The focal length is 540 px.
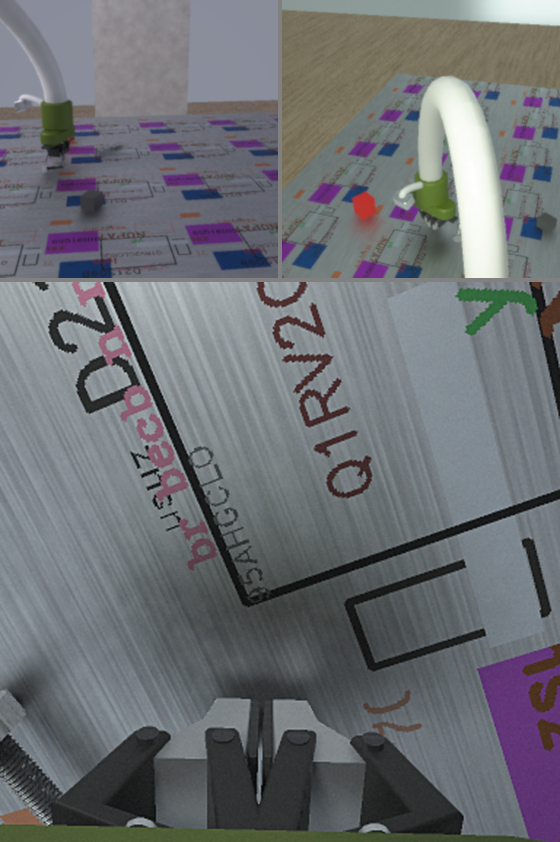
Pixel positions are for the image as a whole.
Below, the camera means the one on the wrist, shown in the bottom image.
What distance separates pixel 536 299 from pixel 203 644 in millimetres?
100

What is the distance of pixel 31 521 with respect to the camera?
0.394ft

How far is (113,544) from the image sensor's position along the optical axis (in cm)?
12.1

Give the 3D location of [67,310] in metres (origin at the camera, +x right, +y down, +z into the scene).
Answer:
(-0.042, -0.050, 0.106)

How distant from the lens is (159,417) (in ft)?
0.368

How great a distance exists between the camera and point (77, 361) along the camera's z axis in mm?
109

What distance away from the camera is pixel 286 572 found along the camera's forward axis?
0.122m

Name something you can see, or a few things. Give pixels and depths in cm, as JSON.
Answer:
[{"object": "bolt", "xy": [2, 755], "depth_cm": 12.5}]

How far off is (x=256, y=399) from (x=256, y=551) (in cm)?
3.3

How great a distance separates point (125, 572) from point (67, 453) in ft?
0.095

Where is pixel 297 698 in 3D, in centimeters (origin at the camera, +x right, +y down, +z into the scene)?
(0.4, 3.4, 13.2)

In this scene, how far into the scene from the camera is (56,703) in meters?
0.134

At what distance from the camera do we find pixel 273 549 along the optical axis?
0.121 meters

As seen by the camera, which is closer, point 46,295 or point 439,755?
point 46,295

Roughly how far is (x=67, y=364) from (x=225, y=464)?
1.49 inches

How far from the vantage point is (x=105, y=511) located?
11.9cm
